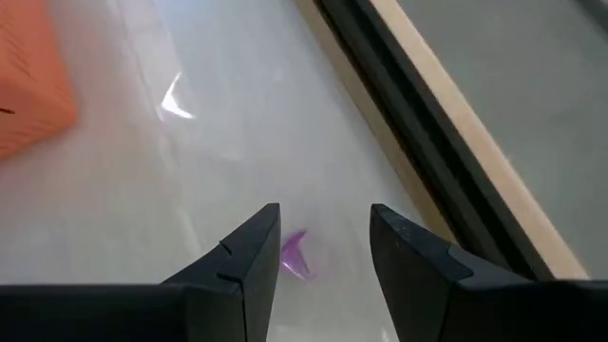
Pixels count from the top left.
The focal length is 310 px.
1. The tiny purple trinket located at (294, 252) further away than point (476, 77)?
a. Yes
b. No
b
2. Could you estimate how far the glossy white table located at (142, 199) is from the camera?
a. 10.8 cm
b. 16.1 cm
b
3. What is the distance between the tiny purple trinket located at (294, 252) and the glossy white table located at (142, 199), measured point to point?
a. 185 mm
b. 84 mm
b
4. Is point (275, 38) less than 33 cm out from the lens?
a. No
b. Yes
b
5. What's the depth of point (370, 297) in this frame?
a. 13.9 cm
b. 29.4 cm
a
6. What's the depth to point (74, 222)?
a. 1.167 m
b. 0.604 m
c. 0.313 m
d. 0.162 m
d
